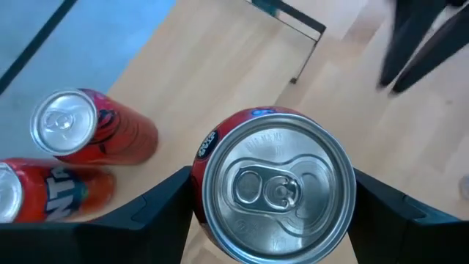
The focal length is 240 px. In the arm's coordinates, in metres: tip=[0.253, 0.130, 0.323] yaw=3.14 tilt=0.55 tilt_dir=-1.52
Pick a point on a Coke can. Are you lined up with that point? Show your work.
Coke can: pixel (89, 129)
Where the gripper would land: (258, 175)
Gap right in the picture: about -0.127 m
Gap up in the picture: about 0.038 m
Picture right, in the arm's axes = (cos(yaw), sin(yaw)) = (cos(3.14), sin(3.14)) = (-1.000, 0.002)
Picture up, in the arm's axes = (-sin(yaw), cos(yaw)) = (-0.002, -1.000)
Move = gap right * picture right + gap up * picture up = -0.127 * (-1.000, 0.002) + 0.038 * (-0.002, -1.000) = (0.127, -0.038) m
New position = tip + move = (0.253, 0.130) + (0.127, -0.038) = (0.380, 0.092) m
Length of the move = sqrt(0.127^2 + (-0.038)^2) = 0.133 m
Lined up (within 0.02 m)? 0.133 >= 0.02, so no
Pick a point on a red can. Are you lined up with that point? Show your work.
Red can: pixel (53, 191)
Where the gripper would land: (258, 175)
Gap right in the picture: about -0.168 m
Gap up in the picture: about -0.009 m
Picture right, in the arm's axes = (cos(yaw), sin(yaw)) = (cos(3.14), sin(3.14)) = (-1.000, 0.002)
Picture up, in the arm's axes = (-sin(yaw), cos(yaw)) = (-0.002, -1.000)
Move = gap right * picture right + gap up * picture up = -0.168 * (-1.000, 0.002) + (-0.009) * (-0.002, -1.000) = (0.168, 0.009) m
New position = tip + move = (0.253, 0.130) + (0.168, 0.009) = (0.421, 0.139) m
Length of the move = sqrt(0.168^2 + 0.009^2) = 0.168 m
Lined up (within 0.02 m)? 0.168 >= 0.02, so no
